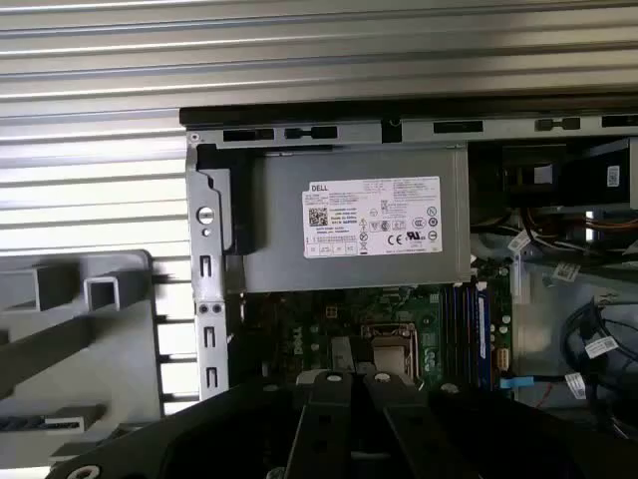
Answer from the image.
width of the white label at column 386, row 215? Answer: 4.2 centimetres
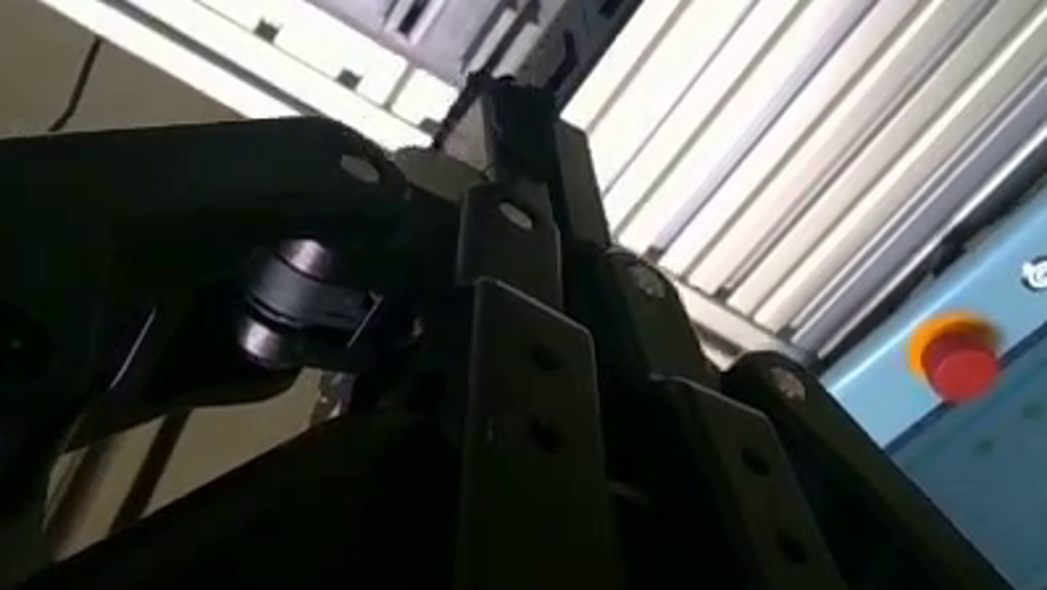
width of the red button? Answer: 2.9 centimetres
